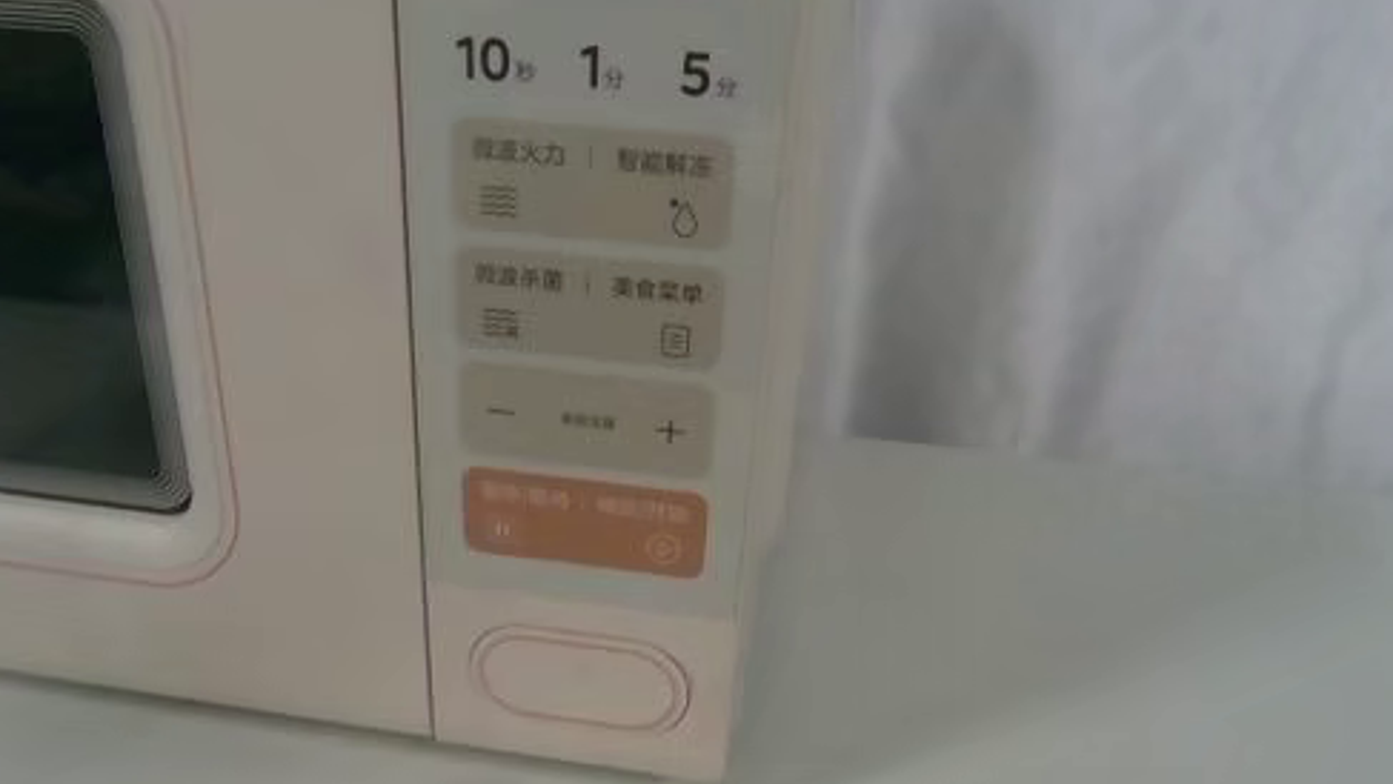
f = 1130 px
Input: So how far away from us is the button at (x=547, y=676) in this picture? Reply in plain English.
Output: Somewhere near 29.1 centimetres.
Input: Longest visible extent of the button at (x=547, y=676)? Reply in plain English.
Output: 5.6 centimetres, roughly.
